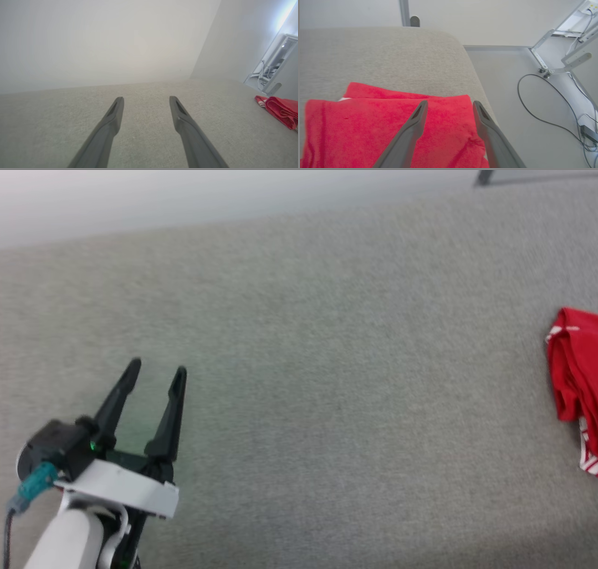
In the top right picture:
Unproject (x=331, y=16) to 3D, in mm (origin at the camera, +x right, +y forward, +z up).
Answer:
(-389, 358, 249)

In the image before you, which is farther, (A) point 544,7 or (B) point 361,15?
(A) point 544,7

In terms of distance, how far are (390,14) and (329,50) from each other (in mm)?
275

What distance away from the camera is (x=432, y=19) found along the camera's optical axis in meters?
0.48

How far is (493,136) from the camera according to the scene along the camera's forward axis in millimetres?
69

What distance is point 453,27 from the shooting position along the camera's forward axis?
0.53m

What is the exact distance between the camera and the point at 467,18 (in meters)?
0.50

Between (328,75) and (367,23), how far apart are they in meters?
0.32

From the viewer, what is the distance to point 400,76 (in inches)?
7.98

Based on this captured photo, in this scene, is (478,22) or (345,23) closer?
(345,23)

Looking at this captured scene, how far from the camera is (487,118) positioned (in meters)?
0.09

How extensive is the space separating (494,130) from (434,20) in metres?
0.53

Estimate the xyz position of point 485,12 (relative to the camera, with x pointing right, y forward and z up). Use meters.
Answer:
(0.159, 0.502, 0.346)

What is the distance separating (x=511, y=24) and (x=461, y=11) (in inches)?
11.54

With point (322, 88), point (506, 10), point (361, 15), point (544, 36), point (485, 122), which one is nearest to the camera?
point (485, 122)

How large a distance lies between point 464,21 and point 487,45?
0.24m

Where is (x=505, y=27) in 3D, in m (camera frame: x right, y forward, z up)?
(0.290, 0.596, 0.335)

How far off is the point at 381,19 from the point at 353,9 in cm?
8.3

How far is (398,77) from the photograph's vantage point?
20.3cm

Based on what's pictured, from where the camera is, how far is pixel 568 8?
1.922 feet

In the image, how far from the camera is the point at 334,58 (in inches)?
8.22

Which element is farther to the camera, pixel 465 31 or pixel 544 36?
pixel 544 36

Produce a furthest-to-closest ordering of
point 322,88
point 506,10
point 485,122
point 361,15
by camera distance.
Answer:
1. point 506,10
2. point 361,15
3. point 322,88
4. point 485,122
